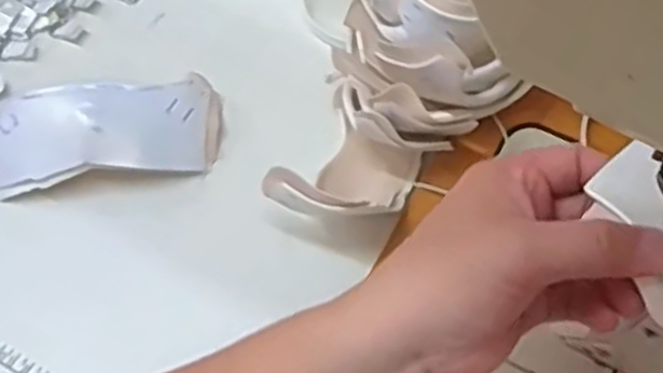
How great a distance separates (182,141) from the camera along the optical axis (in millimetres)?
513

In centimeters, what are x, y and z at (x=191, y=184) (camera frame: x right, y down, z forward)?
(-8.6, -0.2, 52.7)

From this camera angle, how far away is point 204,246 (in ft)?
1.763

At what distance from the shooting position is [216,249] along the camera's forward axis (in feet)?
1.763

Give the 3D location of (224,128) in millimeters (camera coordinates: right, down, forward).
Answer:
(-67, -38, 534)

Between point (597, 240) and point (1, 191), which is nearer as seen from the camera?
point (597, 240)

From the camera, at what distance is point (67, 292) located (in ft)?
1.795

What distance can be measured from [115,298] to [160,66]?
6.09 inches

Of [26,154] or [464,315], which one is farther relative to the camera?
[26,154]

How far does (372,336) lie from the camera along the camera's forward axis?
0.291 metres

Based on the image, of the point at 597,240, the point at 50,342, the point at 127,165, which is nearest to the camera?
the point at 597,240

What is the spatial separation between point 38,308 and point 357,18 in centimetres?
27.3

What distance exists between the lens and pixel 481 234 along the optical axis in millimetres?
285

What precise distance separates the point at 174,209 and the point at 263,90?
9.7 centimetres

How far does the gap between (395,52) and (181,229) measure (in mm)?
187

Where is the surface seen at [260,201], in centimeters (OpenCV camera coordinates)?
(-4.3, 0.8, 52.8)

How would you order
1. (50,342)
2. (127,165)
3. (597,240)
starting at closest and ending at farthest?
(597,240) → (127,165) → (50,342)

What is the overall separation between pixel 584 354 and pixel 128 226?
0.948ft

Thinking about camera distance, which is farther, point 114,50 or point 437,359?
point 114,50

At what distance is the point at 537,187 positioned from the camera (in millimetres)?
313

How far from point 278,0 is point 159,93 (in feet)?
0.427

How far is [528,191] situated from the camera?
0.311 metres

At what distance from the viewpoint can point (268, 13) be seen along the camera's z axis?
58.7 cm
